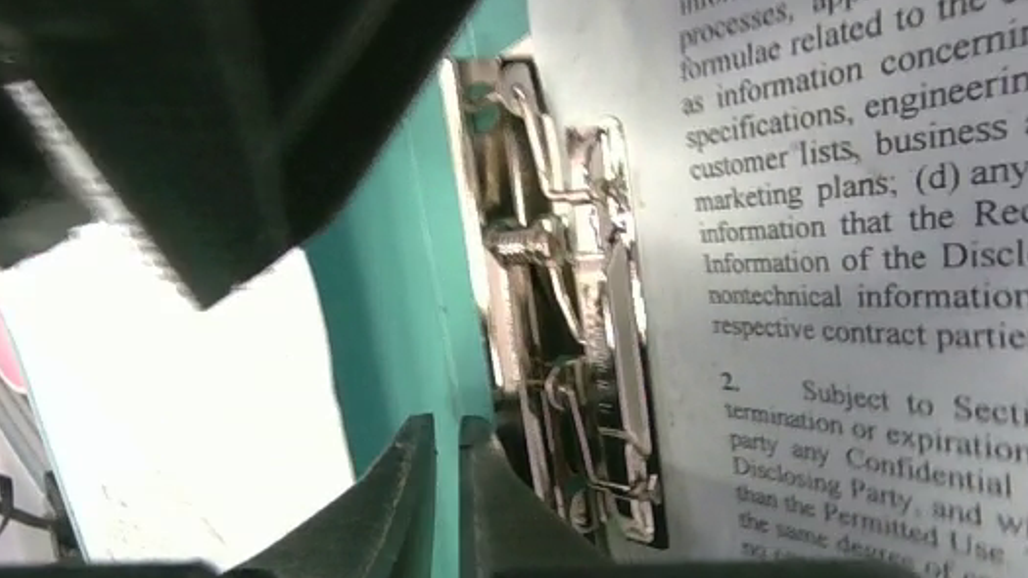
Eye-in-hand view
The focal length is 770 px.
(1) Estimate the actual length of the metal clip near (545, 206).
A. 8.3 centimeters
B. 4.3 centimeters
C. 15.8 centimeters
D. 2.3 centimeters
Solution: A
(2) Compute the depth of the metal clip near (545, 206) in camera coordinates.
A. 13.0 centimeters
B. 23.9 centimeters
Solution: A
